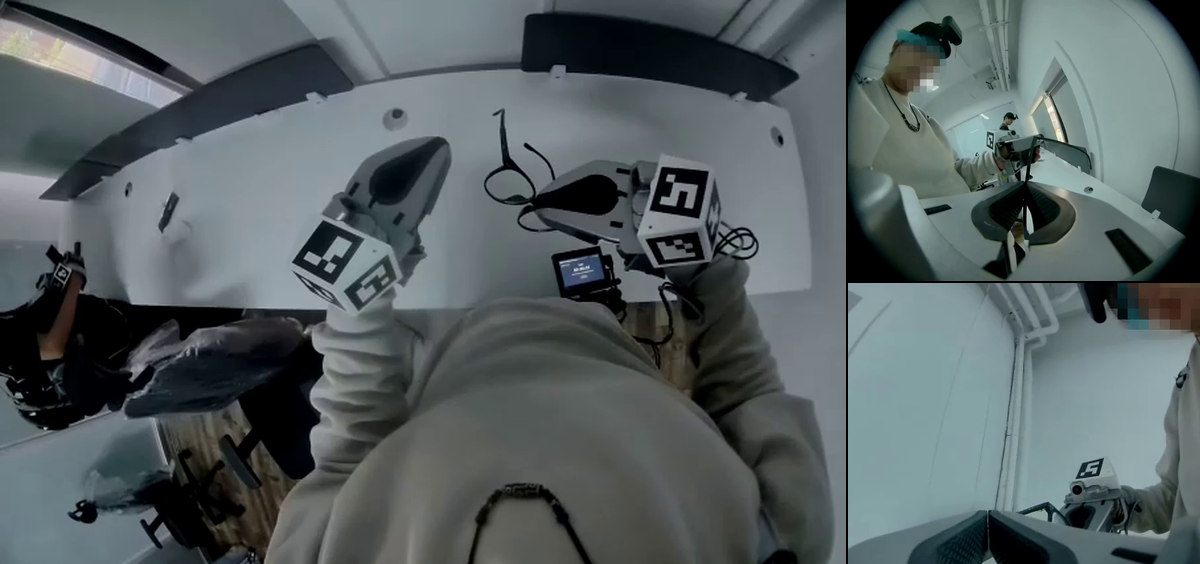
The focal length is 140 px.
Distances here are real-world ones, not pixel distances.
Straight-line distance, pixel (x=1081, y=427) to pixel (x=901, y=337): 1313 mm.
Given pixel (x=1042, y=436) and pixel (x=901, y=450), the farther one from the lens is pixel (x=1042, y=436).
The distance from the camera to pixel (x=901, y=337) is 408 mm.
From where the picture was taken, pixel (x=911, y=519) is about 339 mm away.
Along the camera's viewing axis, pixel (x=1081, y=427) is 1187 mm out.
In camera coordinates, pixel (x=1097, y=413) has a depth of 1186 mm.
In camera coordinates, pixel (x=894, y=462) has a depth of 336 mm.
